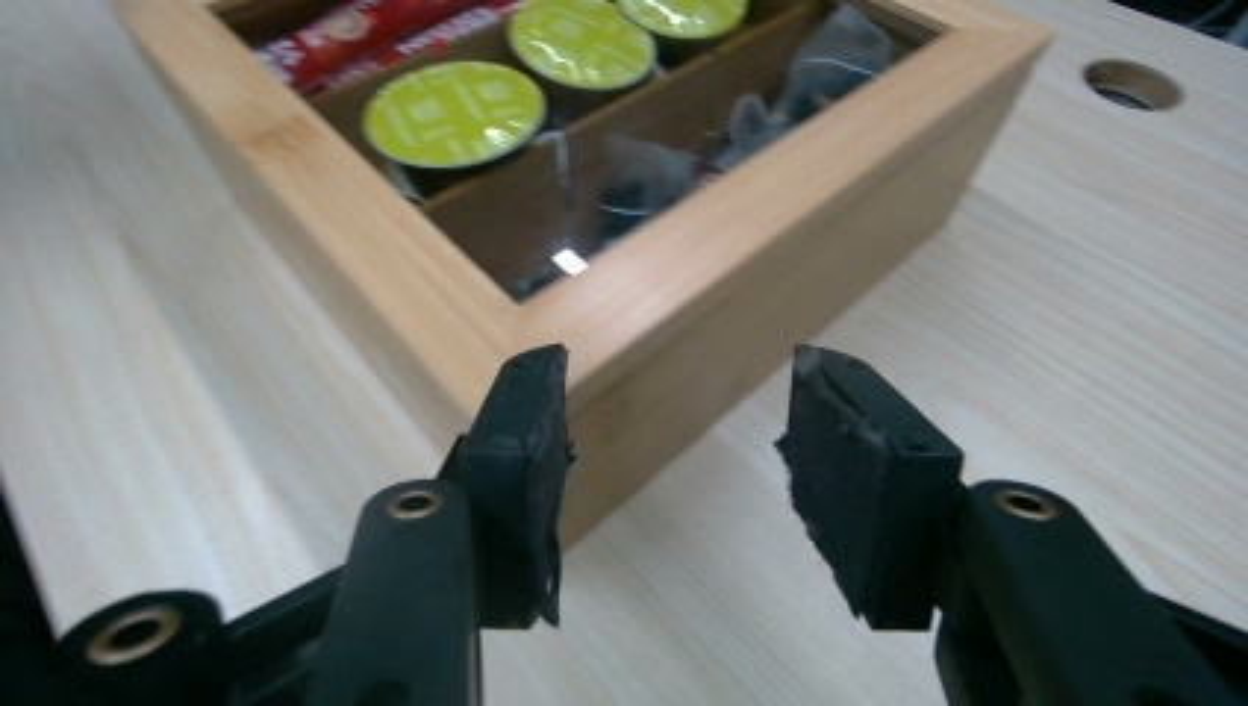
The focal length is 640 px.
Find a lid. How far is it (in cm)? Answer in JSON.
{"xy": [457, 113], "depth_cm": 19.1}
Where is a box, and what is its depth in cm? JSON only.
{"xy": [681, 316], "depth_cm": 14.7}
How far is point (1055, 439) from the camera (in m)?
0.22
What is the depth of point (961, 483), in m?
0.07
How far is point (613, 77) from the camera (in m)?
0.23
